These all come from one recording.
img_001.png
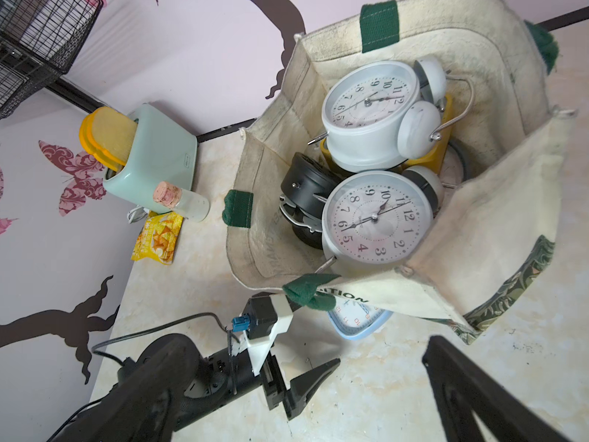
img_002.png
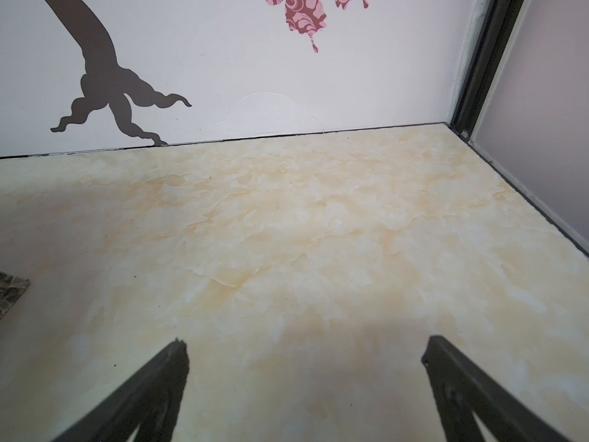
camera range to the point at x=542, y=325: 18.3cm
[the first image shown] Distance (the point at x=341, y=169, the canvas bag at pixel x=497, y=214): 16.3cm
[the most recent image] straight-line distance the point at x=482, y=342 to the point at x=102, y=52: 59.0cm
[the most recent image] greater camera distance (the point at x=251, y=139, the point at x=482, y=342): the point at x=251, y=139
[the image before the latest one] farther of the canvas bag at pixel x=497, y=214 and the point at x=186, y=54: the point at x=186, y=54
